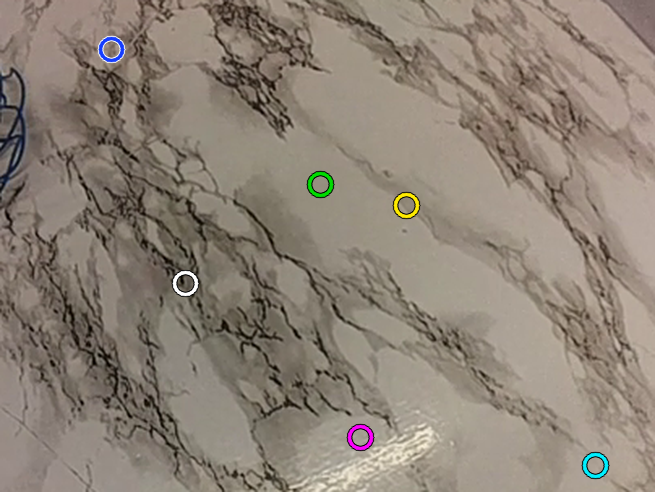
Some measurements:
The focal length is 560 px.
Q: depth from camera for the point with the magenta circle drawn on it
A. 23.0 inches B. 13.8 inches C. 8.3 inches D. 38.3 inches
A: C
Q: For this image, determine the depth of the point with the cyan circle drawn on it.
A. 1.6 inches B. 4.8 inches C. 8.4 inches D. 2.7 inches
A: C
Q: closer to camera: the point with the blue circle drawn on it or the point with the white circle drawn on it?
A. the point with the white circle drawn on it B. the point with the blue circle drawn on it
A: A
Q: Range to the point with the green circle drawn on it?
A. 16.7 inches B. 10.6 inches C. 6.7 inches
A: B
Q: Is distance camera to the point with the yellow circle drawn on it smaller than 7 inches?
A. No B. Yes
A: A
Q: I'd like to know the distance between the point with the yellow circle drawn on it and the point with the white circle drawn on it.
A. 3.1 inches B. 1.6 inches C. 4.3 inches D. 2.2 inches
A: C
